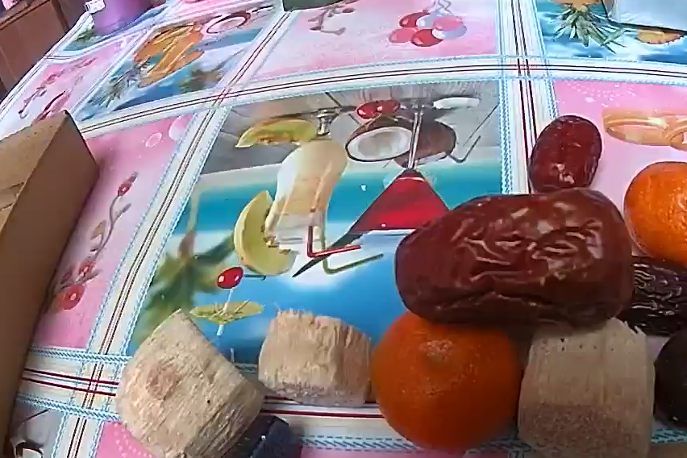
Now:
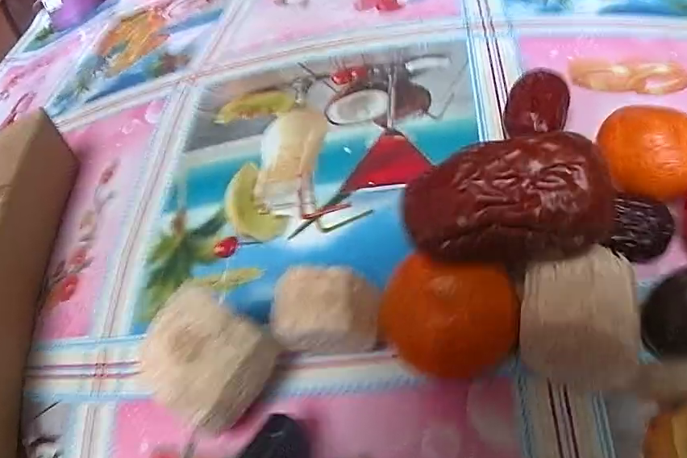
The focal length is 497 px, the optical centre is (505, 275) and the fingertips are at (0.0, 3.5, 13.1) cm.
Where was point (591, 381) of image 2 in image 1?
out of view
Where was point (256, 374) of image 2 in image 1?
[237, 418]
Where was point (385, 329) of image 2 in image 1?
[375, 387]
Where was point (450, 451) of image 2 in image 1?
out of view
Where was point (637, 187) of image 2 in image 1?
[665, 252]
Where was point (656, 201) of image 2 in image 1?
[685, 268]
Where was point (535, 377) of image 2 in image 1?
[534, 454]
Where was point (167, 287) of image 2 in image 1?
[166, 311]
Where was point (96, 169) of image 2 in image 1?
[114, 180]
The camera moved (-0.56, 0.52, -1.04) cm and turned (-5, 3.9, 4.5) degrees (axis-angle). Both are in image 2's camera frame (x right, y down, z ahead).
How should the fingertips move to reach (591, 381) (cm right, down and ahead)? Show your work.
Same point in image 1: out of view, so can't triangulate
Estimated depth ≈ 11.3 cm
Right of the camera = (x - centre x) · depth / focal length = (591 - 505) · 11.3 / 497 = 2.0 cm
Down from the camera = (y - centre y) · depth / focal length = (381 - 275) · 11.3 / 497 = 2.4 cm
Offset = (right, down, depth) - fingertips = (2.0, 2.4, 11.3) - (0.0, 3.5, 13.1) = (2.0, -1.1, -1.8) cm
If I closed now, would that point be between the fingertips? maybe
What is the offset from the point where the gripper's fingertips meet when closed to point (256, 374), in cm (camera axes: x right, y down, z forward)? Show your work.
Same point in image 1: (237, 418)
Lens distortion: too large to triangulate
Estimated depth ≈ 10.6 cm
Right of the camera ≈ -5.9 cm
Down from the camera ≈ 2.4 cm
Offset = (right, down, depth) - fingertips = (-5.9, 2.4, 10.6) - (0.0, 3.5, 13.1) = (-5.9, -1.1, -2.5) cm
If I closed now, would that point be between the fingertips? no
